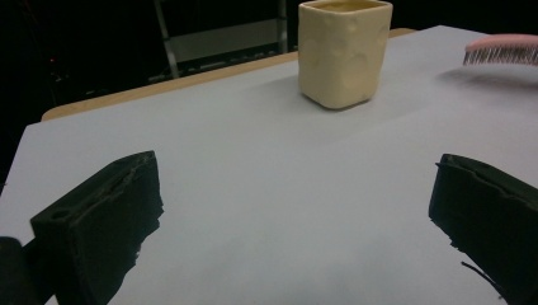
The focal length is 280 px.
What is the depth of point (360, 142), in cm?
28.6
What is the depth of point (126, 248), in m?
0.070
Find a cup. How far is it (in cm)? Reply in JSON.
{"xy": [344, 26], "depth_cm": 27.5}
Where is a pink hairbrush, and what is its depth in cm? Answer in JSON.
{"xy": [501, 47], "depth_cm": 35.2}
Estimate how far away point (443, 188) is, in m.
0.083
